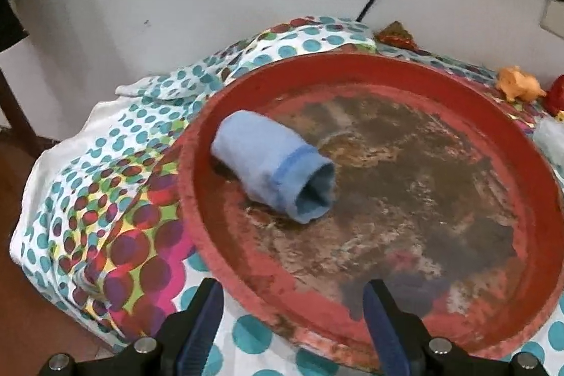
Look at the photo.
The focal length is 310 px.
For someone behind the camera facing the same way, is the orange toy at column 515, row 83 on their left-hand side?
no
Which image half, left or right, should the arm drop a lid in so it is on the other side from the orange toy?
left
